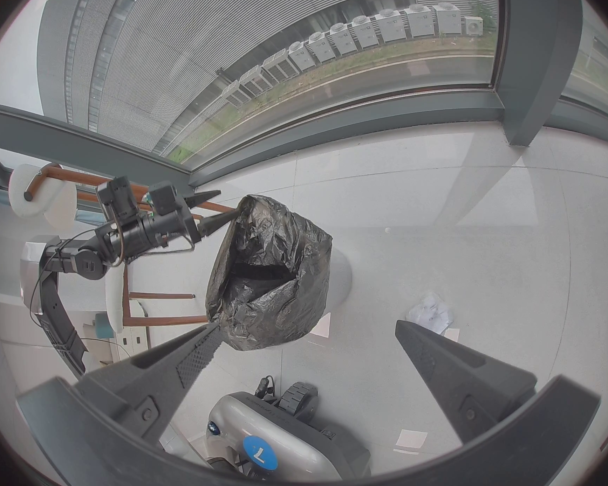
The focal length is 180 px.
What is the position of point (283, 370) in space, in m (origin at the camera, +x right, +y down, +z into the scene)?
(-0.070, 0.433, 0.542)

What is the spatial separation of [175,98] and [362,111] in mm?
621

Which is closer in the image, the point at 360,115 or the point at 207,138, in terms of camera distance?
the point at 360,115

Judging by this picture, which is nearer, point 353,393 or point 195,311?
point 353,393

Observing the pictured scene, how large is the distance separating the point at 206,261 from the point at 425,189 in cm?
93.2

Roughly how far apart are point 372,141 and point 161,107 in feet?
2.47

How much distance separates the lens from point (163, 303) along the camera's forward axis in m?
1.18

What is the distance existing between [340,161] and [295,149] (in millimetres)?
189

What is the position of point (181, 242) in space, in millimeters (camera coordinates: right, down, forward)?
(-786, 1, 1039)

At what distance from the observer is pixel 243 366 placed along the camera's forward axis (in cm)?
63.7

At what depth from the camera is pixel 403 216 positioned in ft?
1.34

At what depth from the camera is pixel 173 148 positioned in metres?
0.74

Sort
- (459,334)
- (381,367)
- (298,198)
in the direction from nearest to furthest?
(459,334) < (381,367) < (298,198)

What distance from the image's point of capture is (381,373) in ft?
1.27

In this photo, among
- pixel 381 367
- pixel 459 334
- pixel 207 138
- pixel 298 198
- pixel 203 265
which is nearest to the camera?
pixel 459 334

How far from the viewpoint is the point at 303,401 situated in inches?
15.50

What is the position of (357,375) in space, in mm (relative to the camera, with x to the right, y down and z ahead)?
(143, 359, 418)

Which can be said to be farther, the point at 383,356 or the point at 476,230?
the point at 383,356

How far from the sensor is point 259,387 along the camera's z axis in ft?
1.50

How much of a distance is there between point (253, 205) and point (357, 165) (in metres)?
0.34

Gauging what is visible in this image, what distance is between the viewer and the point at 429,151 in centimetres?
37.9

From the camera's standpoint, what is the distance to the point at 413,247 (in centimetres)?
39.0

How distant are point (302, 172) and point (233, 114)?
0.35 m
